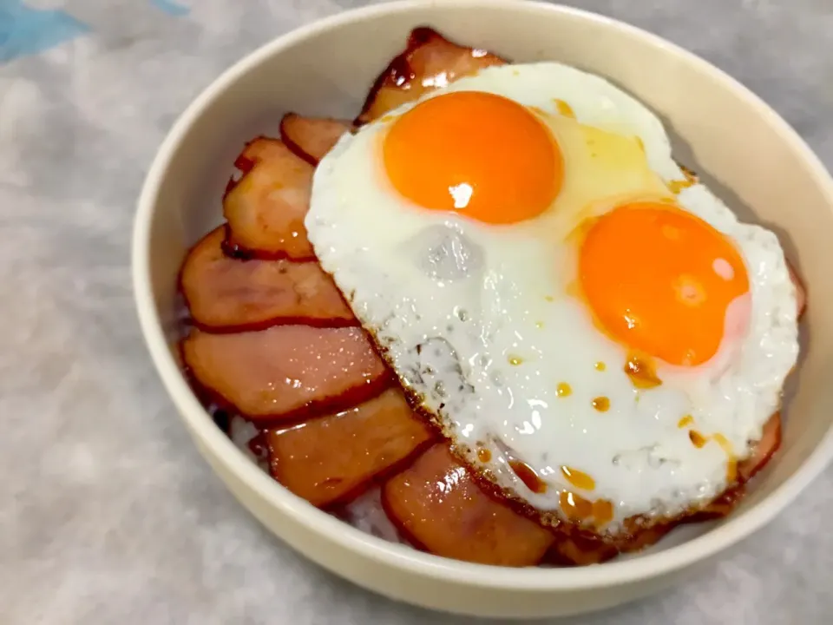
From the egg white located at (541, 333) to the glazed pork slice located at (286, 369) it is 5.8 cm.
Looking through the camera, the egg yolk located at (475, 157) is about 28.3 cm away.
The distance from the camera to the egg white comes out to 27.2 cm.
